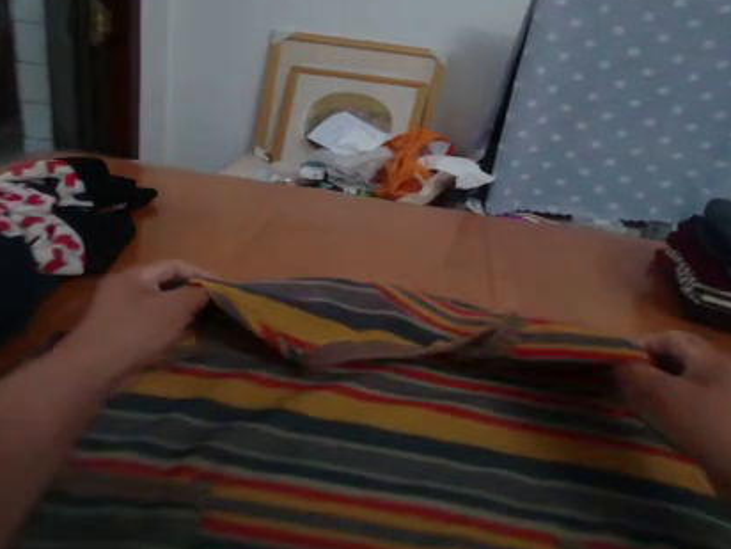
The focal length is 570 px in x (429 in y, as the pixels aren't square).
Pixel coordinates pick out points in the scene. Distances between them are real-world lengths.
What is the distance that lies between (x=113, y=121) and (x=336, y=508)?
50.98 inches

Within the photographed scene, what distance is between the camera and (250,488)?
0.419 metres

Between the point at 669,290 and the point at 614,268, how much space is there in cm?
7.4

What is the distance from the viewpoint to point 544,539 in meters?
0.417

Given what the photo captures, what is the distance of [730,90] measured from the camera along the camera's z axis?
1183 mm

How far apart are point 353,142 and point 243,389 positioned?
1140 mm

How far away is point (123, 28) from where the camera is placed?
118.9 centimetres

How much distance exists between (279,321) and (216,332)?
10.8 centimetres

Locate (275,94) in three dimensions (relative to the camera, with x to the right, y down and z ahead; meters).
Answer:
(-0.262, -0.675, 1.515)

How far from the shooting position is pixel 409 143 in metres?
1.401

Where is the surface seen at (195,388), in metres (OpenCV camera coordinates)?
(-0.132, 0.111, 0.487)

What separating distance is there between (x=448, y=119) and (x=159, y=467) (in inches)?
64.34

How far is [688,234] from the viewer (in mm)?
699

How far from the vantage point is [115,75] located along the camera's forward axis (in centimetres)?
125.0

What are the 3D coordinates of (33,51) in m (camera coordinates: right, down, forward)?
(-0.830, -0.723, 1.279)

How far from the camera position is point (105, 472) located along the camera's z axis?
420mm

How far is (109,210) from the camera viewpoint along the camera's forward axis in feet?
2.307
